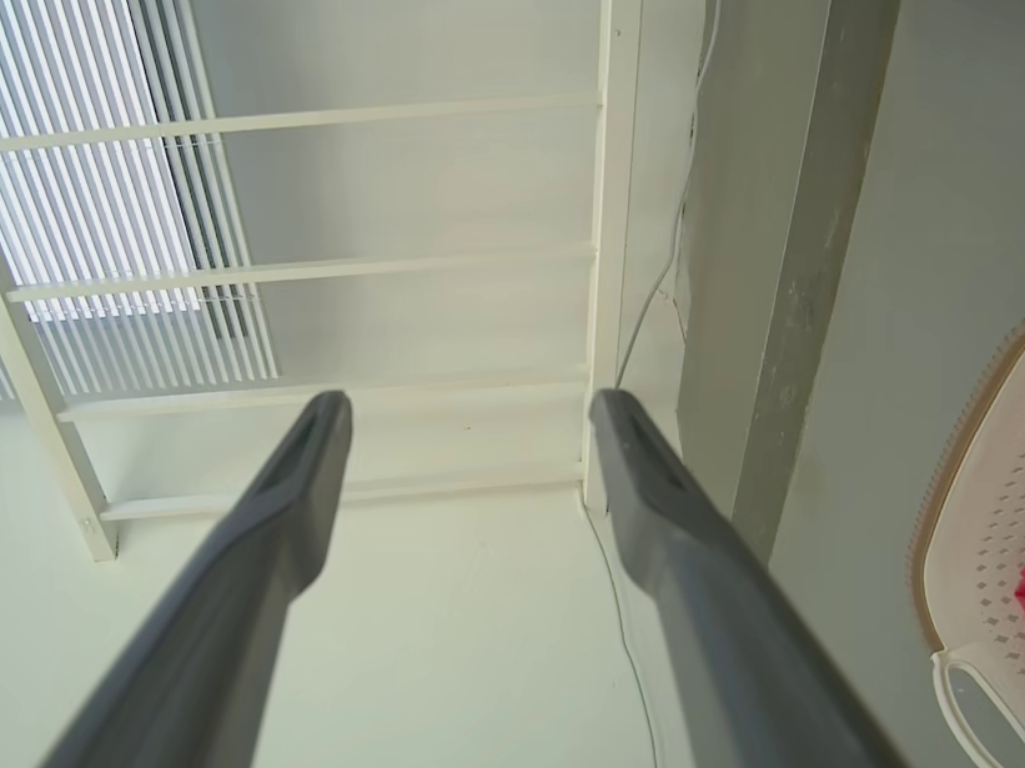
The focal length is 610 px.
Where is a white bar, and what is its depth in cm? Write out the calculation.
Position in the image: (571, 251)
Endpoints: (6, 294), (594, 248)
Apparent size = sqrt((594 - 6)**2 + (294 - 248)**2) = 590 px
True size ~ 85.7 cm
Depth = focal length * true size / apparent size = 610 * 85.7 / 590 = 88.6 cm
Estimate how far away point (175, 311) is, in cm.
103.2
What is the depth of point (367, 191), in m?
1.040
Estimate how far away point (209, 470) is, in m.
1.147
